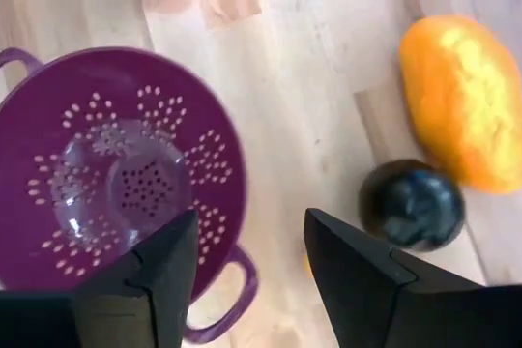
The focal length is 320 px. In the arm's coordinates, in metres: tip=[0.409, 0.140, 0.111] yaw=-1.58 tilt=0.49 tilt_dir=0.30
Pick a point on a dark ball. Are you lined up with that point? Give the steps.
Dark ball: at (411, 202)
Spot straight below the gripper: (270, 216)
Error right in the picture ≈ 0.080 m
Error up in the picture ≈ 0.009 m
Picture right, in the arm's axes = (cos(yaw), sin(yaw)) = (cos(-1.58), sin(-1.58)) = (-0.009, -1.000)
Picture up, in the arm's axes = (-sin(yaw), cos(yaw)) = (1.000, -0.009)
Move = error right * picture right + error up * picture up = 0.080 * (-0.009, -1.000) + 0.009 * (1.000, -0.009) = (0.008, -0.080) m
New position = tip + move = (0.409, 0.140) + (0.008, -0.080) = (0.417, 0.060) m
Distance to move = sqrt(0.008^2 + (-0.080)^2) = 0.080 m
Lined up (within 0.02 m)? 0.080 >= 0.02, so no
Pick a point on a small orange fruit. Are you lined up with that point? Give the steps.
Small orange fruit: at (463, 80)
Spot straight below the gripper: (270, 216)
Error right in the picture ≈ 0.109 m
Error up in the picture ≈ 0.077 m
Picture right, in the arm's axes = (cos(yaw), sin(yaw)) = (cos(-1.58), sin(-1.58)) = (-0.009, -1.000)
Picture up, in the arm's axes = (-sin(yaw), cos(yaw)) = (1.000, -0.009)
Move = error right * picture right + error up * picture up = 0.109 * (-0.009, -1.000) + 0.077 * (1.000, -0.009) = (0.076, -0.110) m
New position = tip + move = (0.409, 0.140) + (0.076, -0.110) = (0.485, 0.030) m
Distance to move = sqrt(0.076^2 + (-0.110)^2) = 0.134 m
Lined up (within 0.02 m)? 0.134 >= 0.02, so no
